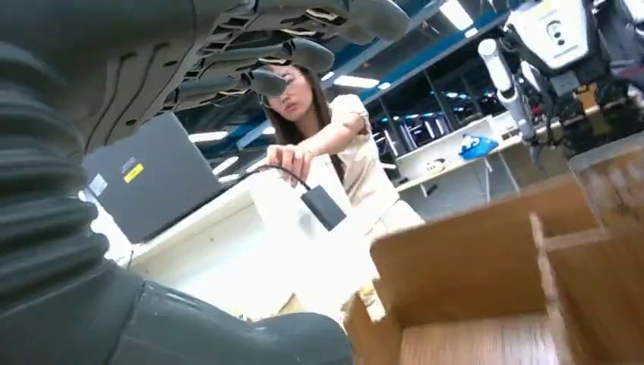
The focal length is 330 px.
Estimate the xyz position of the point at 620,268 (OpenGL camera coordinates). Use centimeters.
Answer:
(10.6, -2.9, -11.8)

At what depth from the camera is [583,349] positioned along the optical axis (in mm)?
116

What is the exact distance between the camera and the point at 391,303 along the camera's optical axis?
20.4cm

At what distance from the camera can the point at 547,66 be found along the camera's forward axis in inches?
69.81

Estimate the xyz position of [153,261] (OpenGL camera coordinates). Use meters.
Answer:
(-0.518, -0.213, -0.954)

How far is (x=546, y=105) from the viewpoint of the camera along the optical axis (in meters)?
1.870

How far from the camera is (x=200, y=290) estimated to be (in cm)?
86.3

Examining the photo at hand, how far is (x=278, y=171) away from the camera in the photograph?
0.492m

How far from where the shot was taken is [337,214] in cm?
46.9

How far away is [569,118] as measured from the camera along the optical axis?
1.811 meters

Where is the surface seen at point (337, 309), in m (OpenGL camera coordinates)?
(0.011, -0.178, -0.482)

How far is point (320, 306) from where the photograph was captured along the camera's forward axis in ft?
1.512
